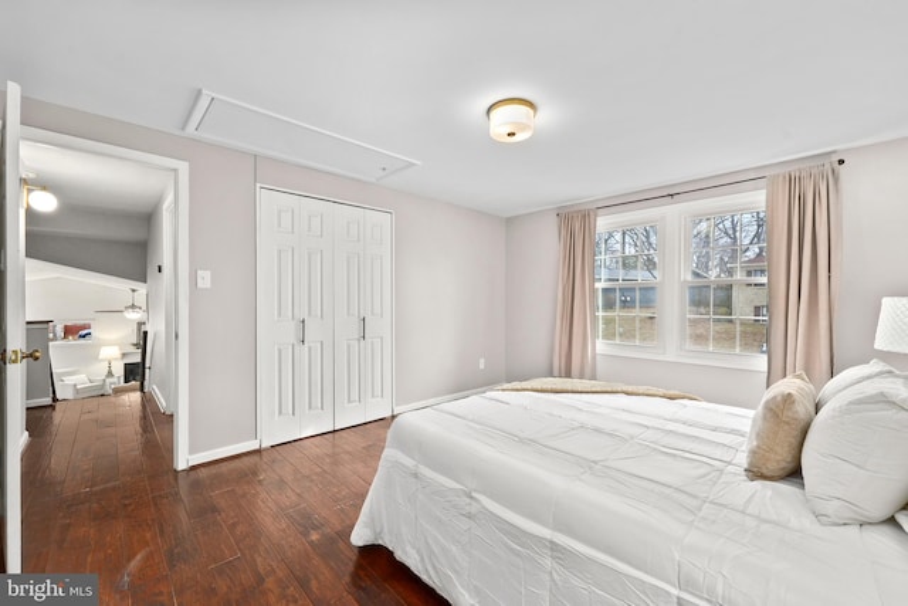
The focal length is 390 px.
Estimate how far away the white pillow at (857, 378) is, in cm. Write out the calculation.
Endpoints: (816, 407), (897, 370)
Physical span: about 32.9 cm
Span in pixels = sqrt((897 - 816)^2 + (407 - 370)^2) = 89 px
Distance = focal length * physical span / span in pixels = 390 * 32.9 / 89 = 144.2 cm
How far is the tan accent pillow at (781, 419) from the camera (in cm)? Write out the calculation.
Endpoints: (798, 372), (765, 480)
Physical span: about 37.5 cm
Span in pixels = sqrt((798 - 765)^2 + (480 - 372)^2) = 113 px
Distance = focal length * physical span / span in pixels = 390 * 37.5 / 113 = 129.4 cm
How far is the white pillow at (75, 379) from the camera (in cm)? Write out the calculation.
Endpoints: (61, 382), (88, 377)
Physical span: about 36.1 cm
Span in pixels = sqrt((88 - 61)^2 + (382 - 377)^2) = 27 px
Distance = focal length * physical span / span in pixels = 390 * 36.1 / 27 = 521.4 cm
